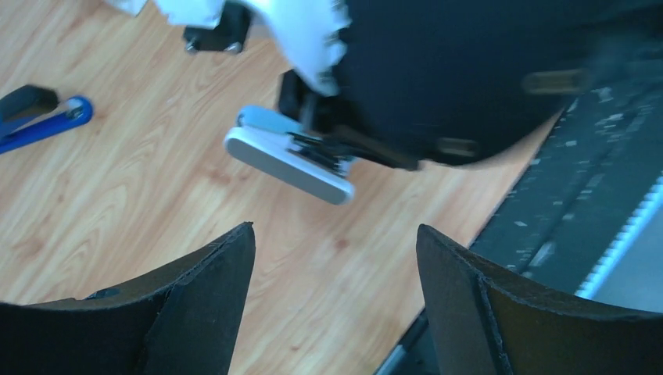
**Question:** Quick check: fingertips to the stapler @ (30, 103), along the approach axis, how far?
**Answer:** About 22.8cm

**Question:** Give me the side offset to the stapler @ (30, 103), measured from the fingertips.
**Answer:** 34.0cm left

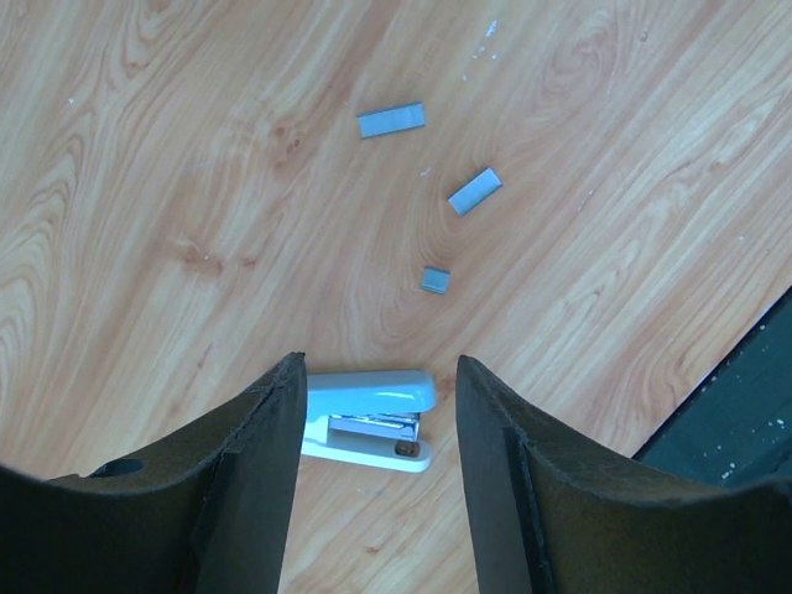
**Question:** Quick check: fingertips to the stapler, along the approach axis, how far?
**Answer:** About 6.5cm

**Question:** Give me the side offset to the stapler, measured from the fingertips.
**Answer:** 0.7cm left

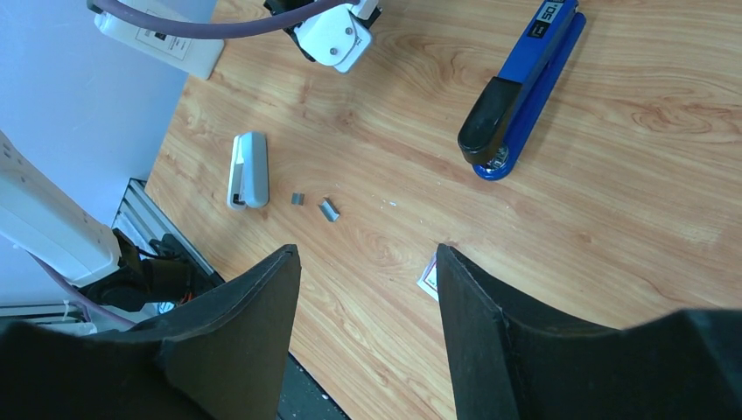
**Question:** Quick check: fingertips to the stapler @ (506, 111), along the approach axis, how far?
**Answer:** About 15.2cm

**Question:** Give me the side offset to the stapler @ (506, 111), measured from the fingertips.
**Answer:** 10.9cm right

